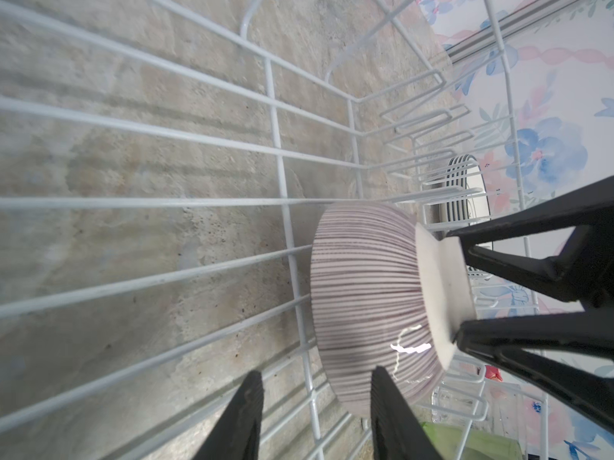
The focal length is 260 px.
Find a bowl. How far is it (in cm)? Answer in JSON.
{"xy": [367, 287], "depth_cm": 10.6}
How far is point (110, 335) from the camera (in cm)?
9.9
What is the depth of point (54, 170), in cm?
9.2
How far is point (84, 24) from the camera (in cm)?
10.2
